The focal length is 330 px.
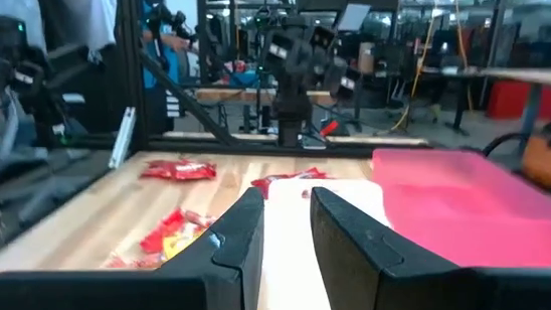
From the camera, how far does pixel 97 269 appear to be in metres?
0.368

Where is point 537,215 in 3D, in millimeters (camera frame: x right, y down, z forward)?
(348, 81, 444)

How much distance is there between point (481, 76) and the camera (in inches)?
164.02

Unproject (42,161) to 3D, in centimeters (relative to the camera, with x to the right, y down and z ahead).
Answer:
(-52.9, 1.5, 71.8)

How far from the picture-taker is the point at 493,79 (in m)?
4.253

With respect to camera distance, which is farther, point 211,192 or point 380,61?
point 380,61

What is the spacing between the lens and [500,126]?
4022 mm

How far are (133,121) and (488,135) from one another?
12.804 feet

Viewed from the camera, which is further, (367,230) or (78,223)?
(78,223)

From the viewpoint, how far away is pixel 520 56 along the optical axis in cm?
425.7

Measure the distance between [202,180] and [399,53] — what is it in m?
3.964

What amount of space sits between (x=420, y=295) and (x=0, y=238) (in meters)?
0.518

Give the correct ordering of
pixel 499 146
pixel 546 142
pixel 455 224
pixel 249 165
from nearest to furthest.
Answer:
pixel 455 224
pixel 249 165
pixel 546 142
pixel 499 146

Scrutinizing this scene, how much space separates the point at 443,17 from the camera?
13.284ft

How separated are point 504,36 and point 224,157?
484.0 cm

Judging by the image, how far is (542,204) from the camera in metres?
0.436

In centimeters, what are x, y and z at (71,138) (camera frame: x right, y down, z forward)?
(-52.9, -4.3, 82.5)

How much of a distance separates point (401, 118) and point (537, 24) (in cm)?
211.8

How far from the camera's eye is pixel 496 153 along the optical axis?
3.143 meters

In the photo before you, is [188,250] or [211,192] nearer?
[188,250]

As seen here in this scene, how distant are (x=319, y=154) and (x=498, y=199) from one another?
13.97 inches

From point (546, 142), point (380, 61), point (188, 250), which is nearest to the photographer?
point (188, 250)

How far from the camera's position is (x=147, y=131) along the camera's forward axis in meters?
0.769
